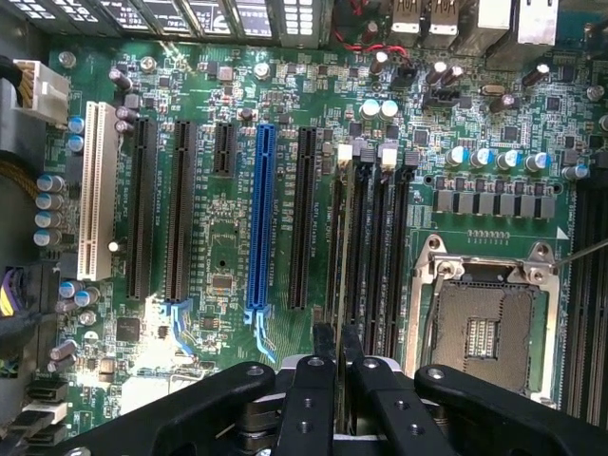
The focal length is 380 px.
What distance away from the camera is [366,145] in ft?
0.61

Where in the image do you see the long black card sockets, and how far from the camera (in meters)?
(302, 218), 0.186 meters

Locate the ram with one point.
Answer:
(339, 256)

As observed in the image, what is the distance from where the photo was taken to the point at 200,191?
0.622 feet

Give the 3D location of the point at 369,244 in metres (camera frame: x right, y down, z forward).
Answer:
(0.033, 0.006, 0.189)

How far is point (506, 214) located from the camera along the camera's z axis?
0.18 metres

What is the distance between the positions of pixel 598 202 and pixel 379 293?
0.12 meters

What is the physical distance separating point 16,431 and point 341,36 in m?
0.24

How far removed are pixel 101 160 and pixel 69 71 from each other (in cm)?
5.5

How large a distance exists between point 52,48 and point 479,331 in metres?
0.26

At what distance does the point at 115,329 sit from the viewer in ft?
0.63

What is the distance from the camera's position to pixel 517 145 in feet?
0.62

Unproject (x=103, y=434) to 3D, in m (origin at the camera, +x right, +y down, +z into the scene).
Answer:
(-0.040, 0.040, 0.074)

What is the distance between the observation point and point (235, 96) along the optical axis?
0.619ft

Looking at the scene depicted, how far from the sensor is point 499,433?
0.09 metres

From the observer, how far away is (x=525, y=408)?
0.277 ft
